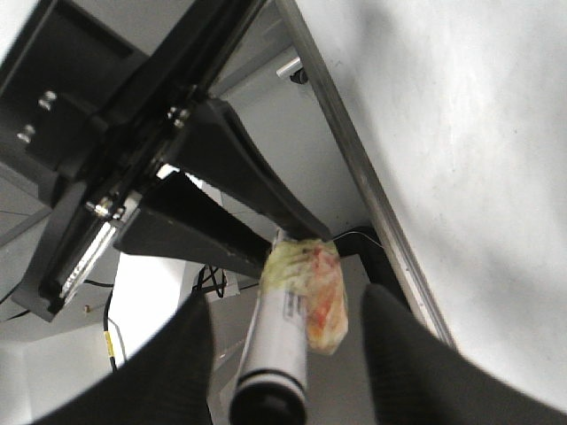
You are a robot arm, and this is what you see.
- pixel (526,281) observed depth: 16 cm.
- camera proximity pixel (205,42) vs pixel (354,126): Pixel (205,42).
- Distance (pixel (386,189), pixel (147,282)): 41 cm.
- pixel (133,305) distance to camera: 58 cm.
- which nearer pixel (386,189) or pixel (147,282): Pixel (386,189).
